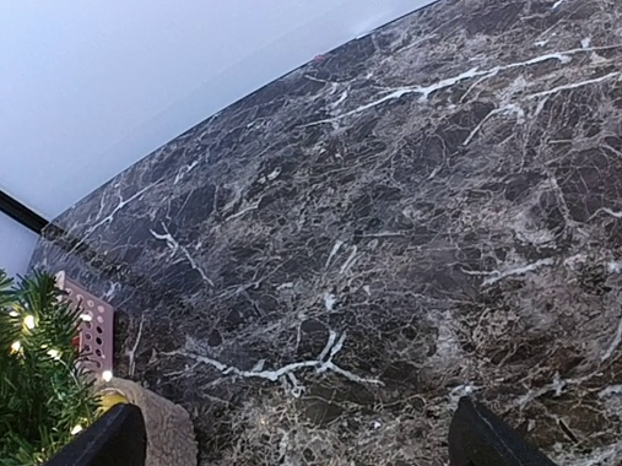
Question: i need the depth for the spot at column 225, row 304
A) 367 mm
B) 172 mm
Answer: A) 367 mm

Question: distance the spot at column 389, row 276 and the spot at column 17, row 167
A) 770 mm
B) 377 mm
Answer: A) 770 mm

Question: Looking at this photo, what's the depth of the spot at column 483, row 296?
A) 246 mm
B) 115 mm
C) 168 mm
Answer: A) 246 mm

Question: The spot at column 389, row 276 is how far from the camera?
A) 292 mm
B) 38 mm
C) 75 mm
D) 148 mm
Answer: A) 292 mm

